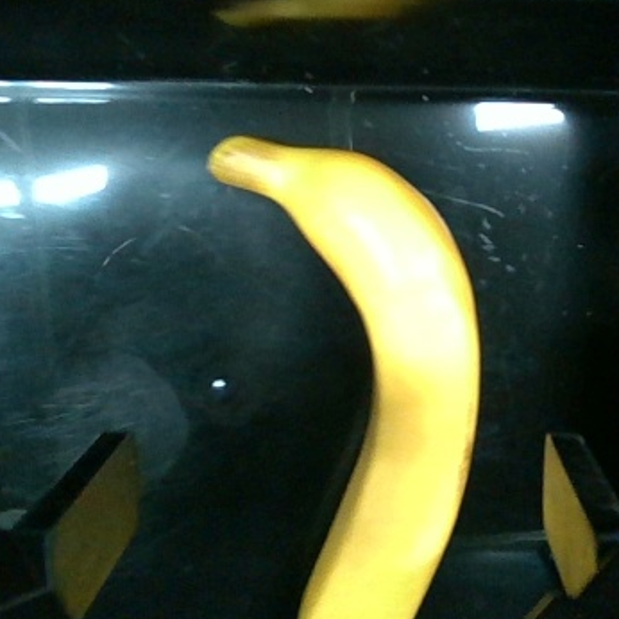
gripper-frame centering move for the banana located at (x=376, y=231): 0.8 centimeters right, 5.2 centimeters up
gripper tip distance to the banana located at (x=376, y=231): 7.5 centimeters
